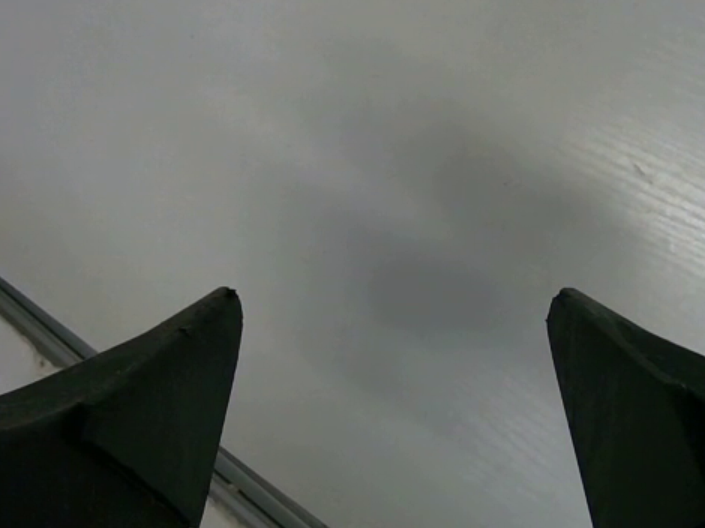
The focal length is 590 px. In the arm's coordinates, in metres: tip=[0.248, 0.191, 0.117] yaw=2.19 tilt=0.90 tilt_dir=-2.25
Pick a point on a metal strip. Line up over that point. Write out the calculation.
Metal strip: pixel (252, 500)
Going straight down, the gripper lands at: (488, 261)
Error right in the picture ≈ -0.128 m
Error up in the picture ≈ -0.132 m
Picture right, in the arm's axes = (cos(yaw), sin(yaw)) = (cos(2.19), sin(2.19)) = (-0.580, 0.814)
Picture up, in the arm's axes = (-sin(yaw), cos(yaw)) = (-0.814, -0.580)
Move = error right · picture right + error up · picture up = -0.128 · (-0.580, 0.814) + (-0.132) · (-0.814, -0.580) = (0.182, -0.028) m
Goal = tip + move = (0.248, 0.191) + (0.182, -0.028) = (0.430, 0.163) m
Length of the move = √(0.182² + (-0.028)²) = 0.184 m
Lined up before moving (within 0.02 m)? 0.184 ≥ 0.02, so no
